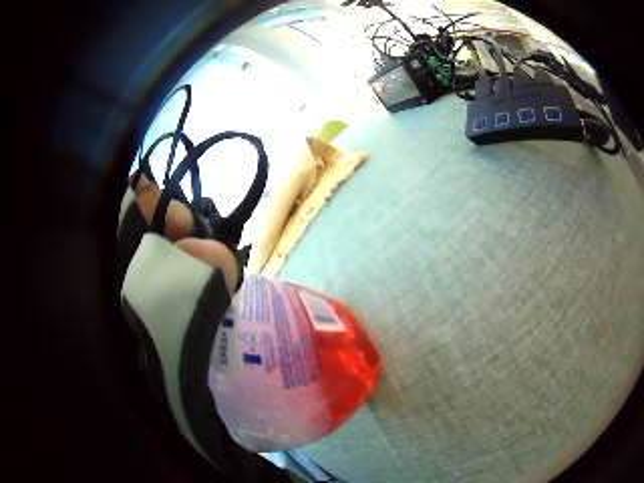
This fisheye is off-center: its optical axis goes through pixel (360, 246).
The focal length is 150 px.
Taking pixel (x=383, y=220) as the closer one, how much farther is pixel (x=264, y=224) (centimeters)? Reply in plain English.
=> Pixel (x=264, y=224) is farther by 19.1 centimeters.
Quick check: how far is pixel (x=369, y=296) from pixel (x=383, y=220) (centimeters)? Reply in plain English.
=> Around 7.0 centimeters.
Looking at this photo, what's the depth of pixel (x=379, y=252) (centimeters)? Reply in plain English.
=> Roughly 12.2 centimeters from the viewpoint.
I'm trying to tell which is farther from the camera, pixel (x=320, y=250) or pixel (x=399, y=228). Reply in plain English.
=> Pixel (x=320, y=250), by depth.
